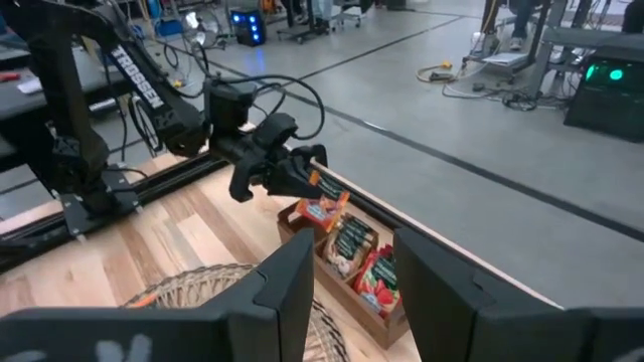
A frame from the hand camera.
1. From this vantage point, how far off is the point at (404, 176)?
2050 millimeters
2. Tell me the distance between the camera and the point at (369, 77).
3452 millimeters
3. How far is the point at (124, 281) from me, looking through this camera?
519 millimeters
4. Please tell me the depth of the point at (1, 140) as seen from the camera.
804 millimeters
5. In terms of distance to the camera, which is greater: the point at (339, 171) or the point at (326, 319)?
the point at (339, 171)
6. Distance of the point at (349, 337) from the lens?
414 millimeters
